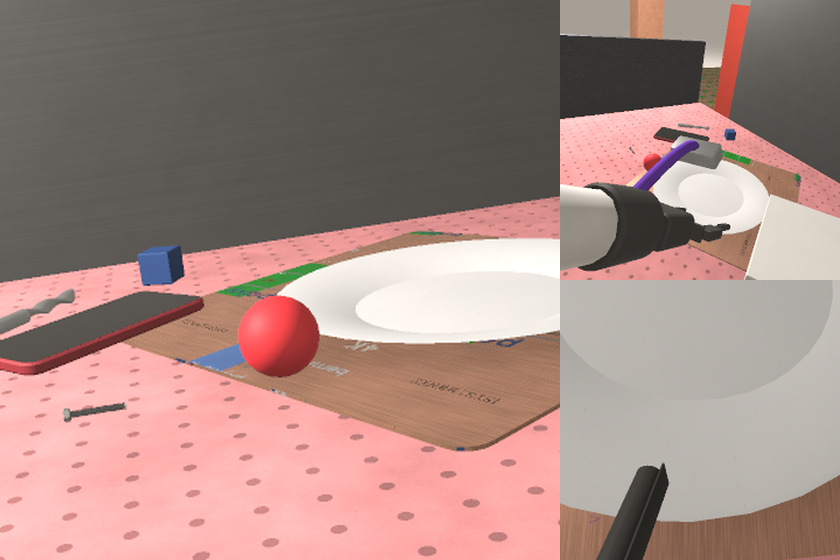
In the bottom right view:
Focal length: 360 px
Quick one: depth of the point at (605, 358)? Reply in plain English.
From where the picture was taken, the point at (605, 358) is about 17 cm away.
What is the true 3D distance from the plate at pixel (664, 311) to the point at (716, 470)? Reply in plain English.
A string stretched from the plate at pixel (664, 311) to the point at (716, 470) would measure 8 cm.
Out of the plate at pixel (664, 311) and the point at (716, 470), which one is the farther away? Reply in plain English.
Of the plate at pixel (664, 311) and the point at (716, 470), the one with the larger depth is the plate at pixel (664, 311).
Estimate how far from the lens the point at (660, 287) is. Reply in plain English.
Seen from the camera, the point at (660, 287) lies at a depth of 18 cm.
